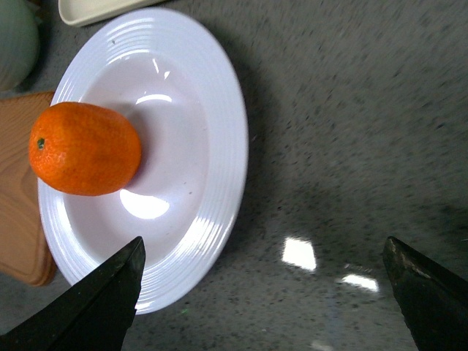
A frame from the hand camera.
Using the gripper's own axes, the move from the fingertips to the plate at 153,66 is 71 mm to the left, 33 mm up and 162 mm forward.
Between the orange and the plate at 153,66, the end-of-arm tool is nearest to the orange.
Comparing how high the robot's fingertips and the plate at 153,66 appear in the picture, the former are lower.
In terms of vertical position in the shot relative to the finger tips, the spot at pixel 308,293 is further down.
